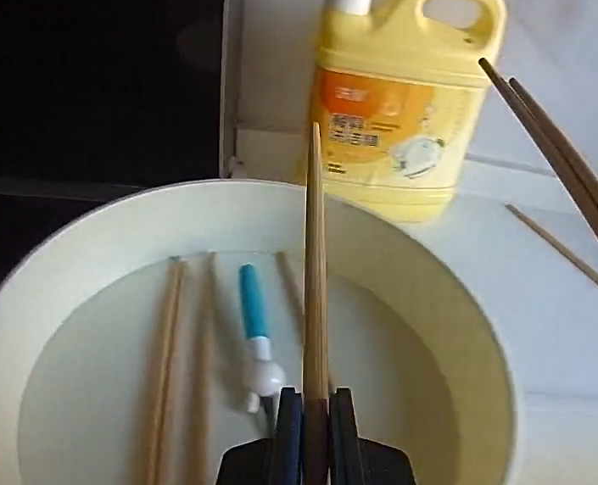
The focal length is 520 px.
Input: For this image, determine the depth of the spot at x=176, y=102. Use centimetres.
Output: 39.6 centimetres
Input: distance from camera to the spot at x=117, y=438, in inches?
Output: 10.3 inches
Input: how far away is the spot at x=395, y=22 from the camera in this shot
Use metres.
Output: 0.344 metres
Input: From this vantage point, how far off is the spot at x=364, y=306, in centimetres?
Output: 35.4 centimetres
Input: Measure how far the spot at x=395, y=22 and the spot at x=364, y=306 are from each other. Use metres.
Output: 0.203 metres
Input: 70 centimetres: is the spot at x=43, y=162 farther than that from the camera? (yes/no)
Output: no
